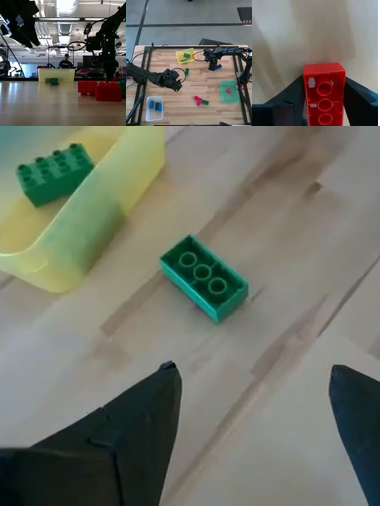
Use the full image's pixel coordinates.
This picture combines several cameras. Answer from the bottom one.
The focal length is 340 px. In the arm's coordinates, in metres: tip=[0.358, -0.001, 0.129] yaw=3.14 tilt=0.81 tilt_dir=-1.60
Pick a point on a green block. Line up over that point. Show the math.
Green block: at (204, 277)
Going straight down, the gripper lands at: (238, 435)
Offset right in the image ~ -0.024 m
Offset up in the image ~ 0.109 m
Image right, in the arm's axes = (cos(yaw), sin(yaw)) = (cos(3.14), sin(3.14)) = (-1.000, 0.002)
Image up, in the arm's axes = (-sin(yaw), cos(yaw)) = (-0.002, -1.000)
Move = offset right * image right + offset up * image up = -0.024 * (-1.000, 0.002) + 0.109 * (-0.002, -1.000) = (0.024, -0.109) m
New position = tip + move = (0.358, -0.001) + (0.024, -0.109) = (0.382, -0.110) m
Length of the move = sqrt(0.024**2 + (-0.109)**2) = 0.112 m
Lined up before moving (within 0.02 m)? 0.112 >= 0.02, so no
